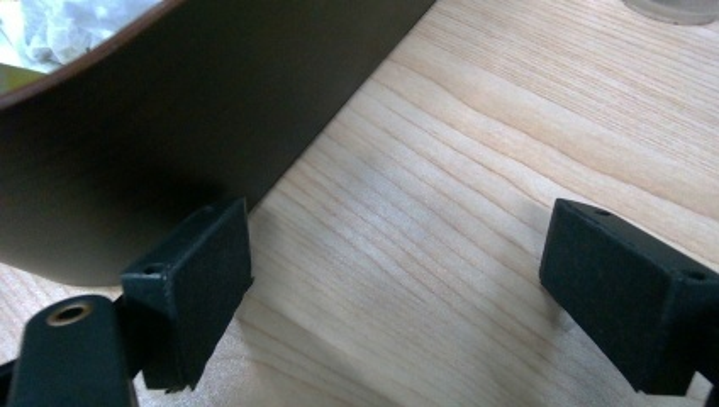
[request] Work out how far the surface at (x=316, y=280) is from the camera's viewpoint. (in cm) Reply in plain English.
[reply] The surface at (x=316, y=280) has a depth from the camera of 10.0 centimeters.
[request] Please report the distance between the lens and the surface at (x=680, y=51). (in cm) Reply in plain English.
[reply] Along the camera's viewing axis, the surface at (x=680, y=51) is 14.0 centimeters out.
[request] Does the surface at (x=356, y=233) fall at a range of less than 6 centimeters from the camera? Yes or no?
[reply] no
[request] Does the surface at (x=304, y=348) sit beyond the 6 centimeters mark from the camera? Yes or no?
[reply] yes
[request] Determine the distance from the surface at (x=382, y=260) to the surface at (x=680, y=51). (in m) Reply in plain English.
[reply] The surface at (x=382, y=260) and the surface at (x=680, y=51) sit about 0.143 meters from each other.
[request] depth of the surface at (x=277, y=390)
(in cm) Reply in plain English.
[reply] The surface at (x=277, y=390) is at a depth of 8.8 centimeters.
